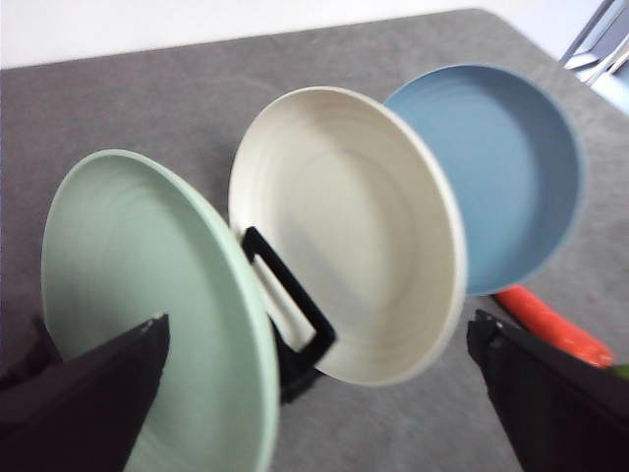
So to get the green plate at (139, 248) to the carrot at (534, 314), are we moving it closer to the camera or farther from the camera?
farther
Which lateral direction should the green plate at (139, 248) be displaced in so that it is horizontally centred in the frame, the camera remaining stationary?
right
Determine if the carrot at (534, 314) sits right or left of the green plate at (139, 248) in the picture.
right
